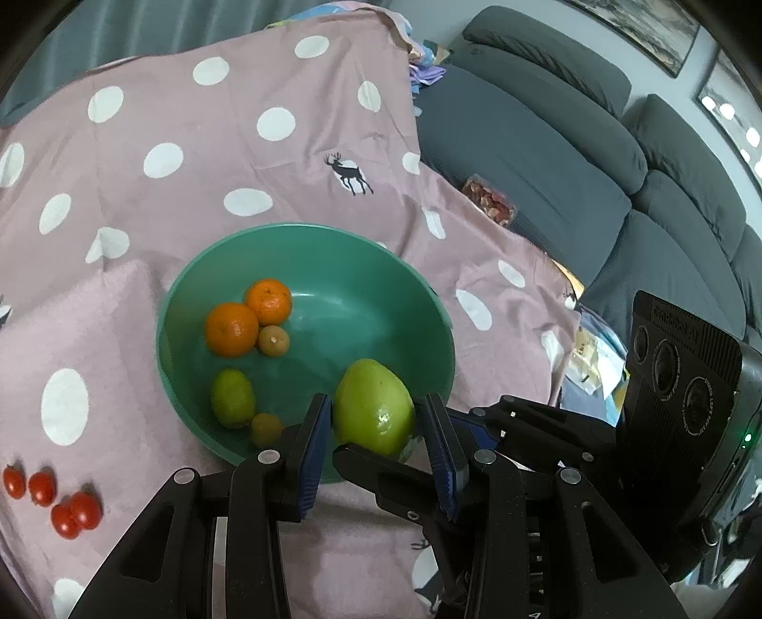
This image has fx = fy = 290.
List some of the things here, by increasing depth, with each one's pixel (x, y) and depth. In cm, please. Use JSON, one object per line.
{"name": "small brown longan", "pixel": [266, 429], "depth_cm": 18.4}
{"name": "small brown longan", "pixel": [273, 341], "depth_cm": 22.6}
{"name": "green plastic basin", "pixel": [354, 299], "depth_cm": 28.6}

